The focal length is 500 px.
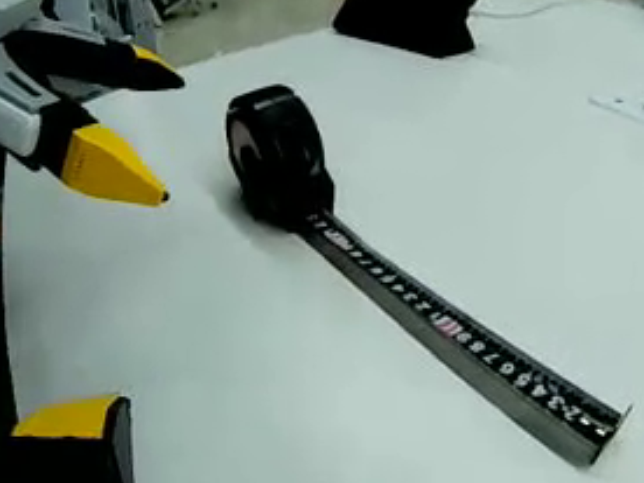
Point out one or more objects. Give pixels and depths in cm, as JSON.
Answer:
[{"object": "blade", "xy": [458, 339], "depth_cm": 23.9}]

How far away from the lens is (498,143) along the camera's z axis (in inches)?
16.07

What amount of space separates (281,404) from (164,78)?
222mm

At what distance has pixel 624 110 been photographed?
0.44 m

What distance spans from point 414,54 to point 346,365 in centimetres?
48.6

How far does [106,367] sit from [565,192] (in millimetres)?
338

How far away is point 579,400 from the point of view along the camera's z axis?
0.20 metres

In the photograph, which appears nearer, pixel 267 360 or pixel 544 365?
pixel 544 365

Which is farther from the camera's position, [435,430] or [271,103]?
[271,103]

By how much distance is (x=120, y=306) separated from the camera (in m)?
0.30

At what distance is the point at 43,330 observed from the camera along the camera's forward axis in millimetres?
286

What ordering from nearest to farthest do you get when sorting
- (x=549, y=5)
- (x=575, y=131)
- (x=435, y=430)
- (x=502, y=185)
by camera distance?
(x=435, y=430)
(x=502, y=185)
(x=575, y=131)
(x=549, y=5)

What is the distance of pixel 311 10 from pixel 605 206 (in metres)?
3.65

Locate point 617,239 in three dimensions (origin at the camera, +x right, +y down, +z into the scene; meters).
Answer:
(0.198, 0.004, 0.292)

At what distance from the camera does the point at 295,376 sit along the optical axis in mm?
249

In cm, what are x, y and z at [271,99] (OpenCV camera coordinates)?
(-3.5, -9.4, 32.0)

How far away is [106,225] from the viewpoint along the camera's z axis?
0.37 m

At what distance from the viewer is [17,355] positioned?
26.9cm
